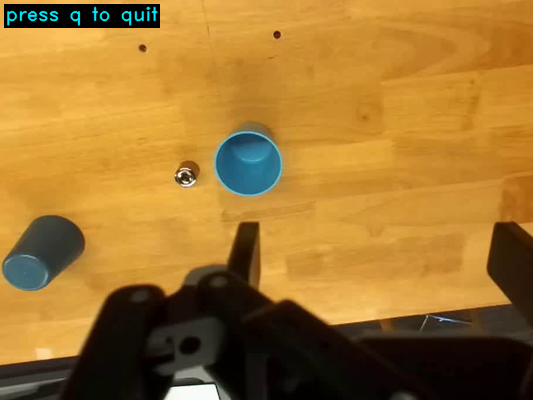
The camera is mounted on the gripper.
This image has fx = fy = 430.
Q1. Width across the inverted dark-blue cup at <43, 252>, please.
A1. 0.069 meters

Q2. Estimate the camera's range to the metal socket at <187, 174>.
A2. 0.550 meters

